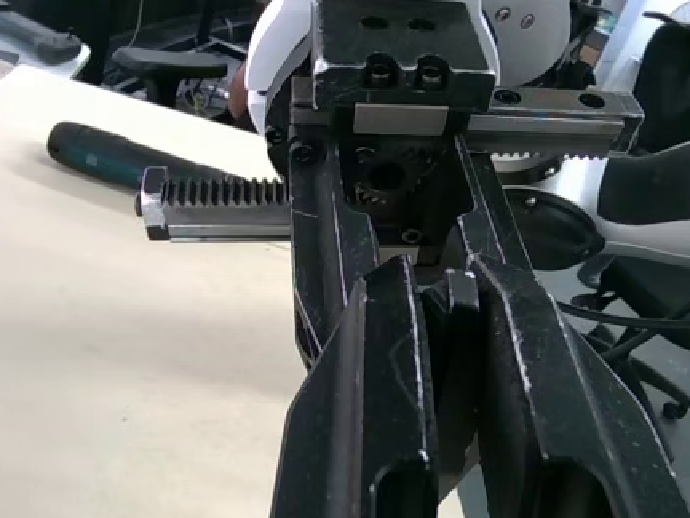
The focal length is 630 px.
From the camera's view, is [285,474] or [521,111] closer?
[285,474]

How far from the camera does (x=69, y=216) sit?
0.479 metres

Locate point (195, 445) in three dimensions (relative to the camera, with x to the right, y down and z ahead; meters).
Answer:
(-0.079, 0.099, 0.344)

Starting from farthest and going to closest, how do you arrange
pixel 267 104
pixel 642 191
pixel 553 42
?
pixel 642 191
pixel 553 42
pixel 267 104

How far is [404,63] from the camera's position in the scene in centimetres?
11.7

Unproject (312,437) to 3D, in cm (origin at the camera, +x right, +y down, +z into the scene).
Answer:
(-0.3, 1.7, 6.3)

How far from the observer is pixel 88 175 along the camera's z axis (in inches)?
21.05

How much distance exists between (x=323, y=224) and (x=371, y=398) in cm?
5.6

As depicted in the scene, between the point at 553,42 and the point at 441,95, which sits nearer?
the point at 441,95

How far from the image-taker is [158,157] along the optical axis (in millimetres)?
540

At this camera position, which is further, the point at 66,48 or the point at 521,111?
the point at 66,48

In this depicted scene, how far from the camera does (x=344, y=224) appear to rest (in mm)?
111

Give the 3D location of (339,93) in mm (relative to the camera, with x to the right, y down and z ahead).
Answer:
(-1, -31, 118)

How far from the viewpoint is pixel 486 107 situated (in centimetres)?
12.4

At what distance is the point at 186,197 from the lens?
14.4 centimetres

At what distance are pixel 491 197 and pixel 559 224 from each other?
192mm

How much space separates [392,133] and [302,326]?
4.5cm

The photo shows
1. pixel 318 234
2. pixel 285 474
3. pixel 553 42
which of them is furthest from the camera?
pixel 553 42

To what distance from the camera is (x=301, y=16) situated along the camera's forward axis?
137mm

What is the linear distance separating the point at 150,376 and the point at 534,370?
0.341 metres

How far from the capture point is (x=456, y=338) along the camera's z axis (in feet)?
0.265

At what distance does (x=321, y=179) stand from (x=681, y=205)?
0.785 ft

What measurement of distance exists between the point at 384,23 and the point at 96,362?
30.3 centimetres
